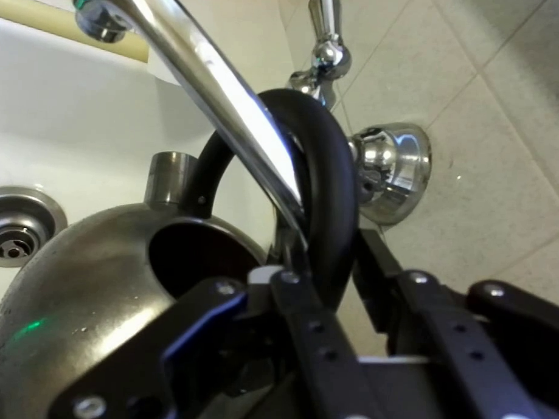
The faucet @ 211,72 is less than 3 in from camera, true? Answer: No
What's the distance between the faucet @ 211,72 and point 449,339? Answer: The segment joining the faucet @ 211,72 and point 449,339 has a length of 5.0 in.
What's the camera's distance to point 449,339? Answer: The photo places point 449,339 at a depth of 3.8 in.
